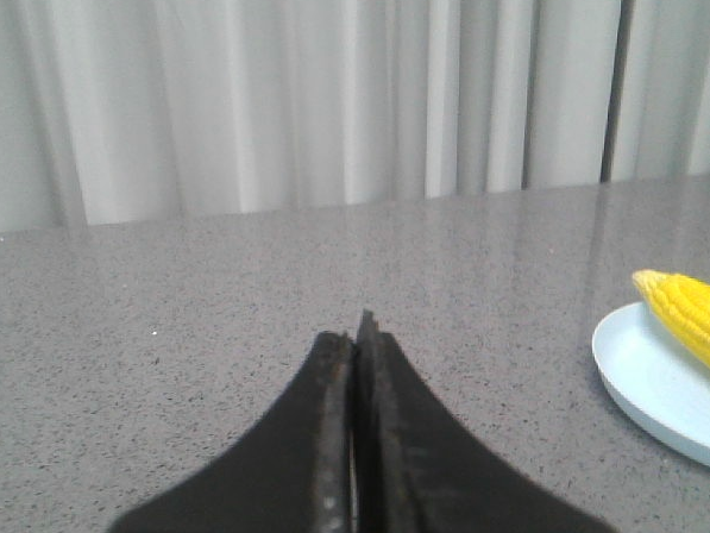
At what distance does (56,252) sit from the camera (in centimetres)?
62.9

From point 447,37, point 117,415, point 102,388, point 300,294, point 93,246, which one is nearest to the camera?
point 117,415

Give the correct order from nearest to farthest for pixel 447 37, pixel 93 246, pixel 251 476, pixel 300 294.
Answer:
pixel 251 476 → pixel 300 294 → pixel 93 246 → pixel 447 37

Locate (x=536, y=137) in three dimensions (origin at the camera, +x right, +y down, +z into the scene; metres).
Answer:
(0.246, -0.174, 0.783)

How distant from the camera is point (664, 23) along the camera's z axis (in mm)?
731

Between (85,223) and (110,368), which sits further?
(85,223)

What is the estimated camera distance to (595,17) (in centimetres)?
71.1

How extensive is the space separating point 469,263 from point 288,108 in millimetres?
304

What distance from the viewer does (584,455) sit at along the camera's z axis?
33.2 cm

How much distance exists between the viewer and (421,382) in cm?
9.9

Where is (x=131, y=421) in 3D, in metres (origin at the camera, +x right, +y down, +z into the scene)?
(-0.139, 0.096, 0.370)

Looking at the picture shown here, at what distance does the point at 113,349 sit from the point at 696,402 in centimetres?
40.2

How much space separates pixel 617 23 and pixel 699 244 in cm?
31.4

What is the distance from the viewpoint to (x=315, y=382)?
0.098 meters

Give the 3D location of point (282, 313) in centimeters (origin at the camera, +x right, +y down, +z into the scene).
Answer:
(-6.1, 3.9, 49.1)

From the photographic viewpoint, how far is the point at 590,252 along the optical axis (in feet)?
1.915

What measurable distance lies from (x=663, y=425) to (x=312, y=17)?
1.808 feet

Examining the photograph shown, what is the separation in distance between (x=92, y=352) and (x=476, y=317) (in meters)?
0.298

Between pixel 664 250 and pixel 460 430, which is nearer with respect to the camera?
pixel 460 430

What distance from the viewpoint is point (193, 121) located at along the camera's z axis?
695 millimetres

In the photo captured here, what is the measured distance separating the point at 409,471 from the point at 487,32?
72.7 centimetres

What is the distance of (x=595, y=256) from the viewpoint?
0.574 metres

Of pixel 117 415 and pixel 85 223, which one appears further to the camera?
pixel 85 223
